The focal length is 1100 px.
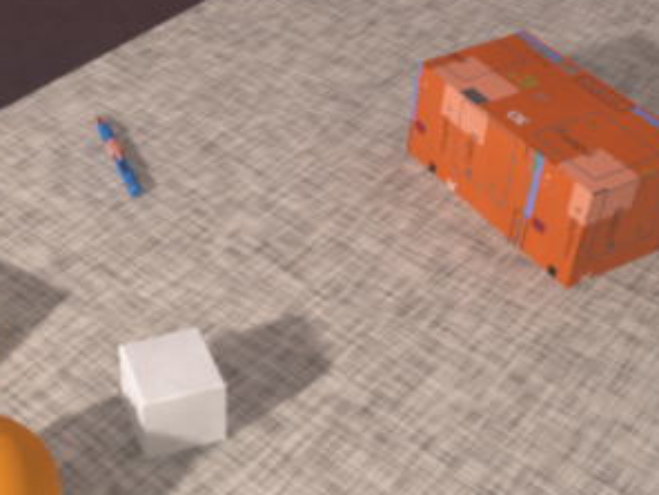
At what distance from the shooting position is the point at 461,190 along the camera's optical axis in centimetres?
73.2

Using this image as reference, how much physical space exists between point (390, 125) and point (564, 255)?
0.184 metres

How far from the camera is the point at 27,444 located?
48.0 cm

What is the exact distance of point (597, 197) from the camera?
0.633m

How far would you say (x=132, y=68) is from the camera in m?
0.836

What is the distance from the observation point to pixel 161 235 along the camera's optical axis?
27.08 inches

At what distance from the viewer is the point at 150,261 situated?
0.668 m

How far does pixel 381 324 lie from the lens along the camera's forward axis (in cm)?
64.1

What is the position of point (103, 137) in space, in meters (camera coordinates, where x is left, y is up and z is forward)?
(0.157, 0.077, 0.753)

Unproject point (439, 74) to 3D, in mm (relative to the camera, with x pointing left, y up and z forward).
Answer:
(-70, 111, 717)

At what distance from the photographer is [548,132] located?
67.3 cm

